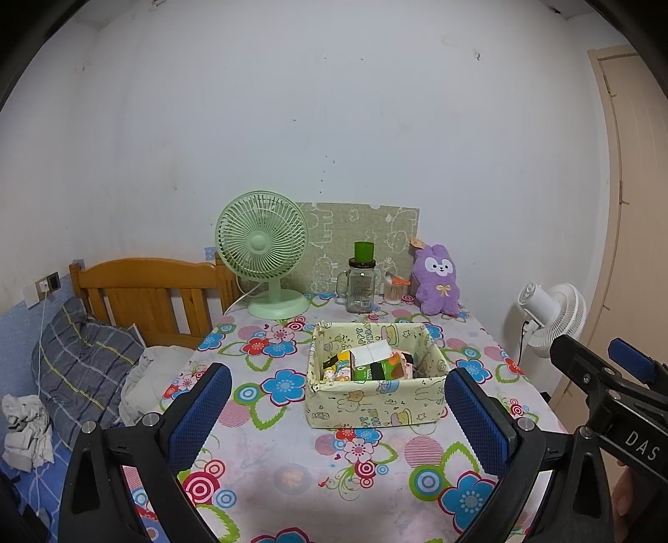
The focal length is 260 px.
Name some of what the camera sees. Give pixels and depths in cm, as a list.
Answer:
- purple plush rabbit (436, 280): 68.5 cm
- small cotton-swab jar (393, 290): 74.0 cm
- wooden headboard (146, 293): 77.7 cm
- green lid (364, 251): 64.6 cm
- floral tablecloth (292, 460): 28.3 cm
- cream fabric basket (376, 407): 31.5 cm

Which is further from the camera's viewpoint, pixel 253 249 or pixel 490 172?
pixel 490 172

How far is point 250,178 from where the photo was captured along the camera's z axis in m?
0.687

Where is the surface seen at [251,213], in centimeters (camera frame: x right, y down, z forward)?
(-18.2, -16.7, 51.0)

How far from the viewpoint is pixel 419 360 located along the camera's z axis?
415mm

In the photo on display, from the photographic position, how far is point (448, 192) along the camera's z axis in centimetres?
71.1

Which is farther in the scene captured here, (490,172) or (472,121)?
(490,172)

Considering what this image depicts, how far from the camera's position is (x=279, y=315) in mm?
655

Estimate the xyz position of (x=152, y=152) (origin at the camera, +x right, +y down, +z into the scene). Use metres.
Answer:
(-0.640, -0.484, 0.620)

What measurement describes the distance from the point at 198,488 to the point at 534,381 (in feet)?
5.014

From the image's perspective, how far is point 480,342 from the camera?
550mm

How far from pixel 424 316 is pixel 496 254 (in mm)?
398

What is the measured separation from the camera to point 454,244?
0.774 m

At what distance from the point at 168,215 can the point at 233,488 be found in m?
0.826

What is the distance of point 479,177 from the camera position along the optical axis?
0.688 m

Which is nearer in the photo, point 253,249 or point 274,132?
point 253,249

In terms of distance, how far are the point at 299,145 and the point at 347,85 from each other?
9.62 inches

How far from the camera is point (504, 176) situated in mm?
681
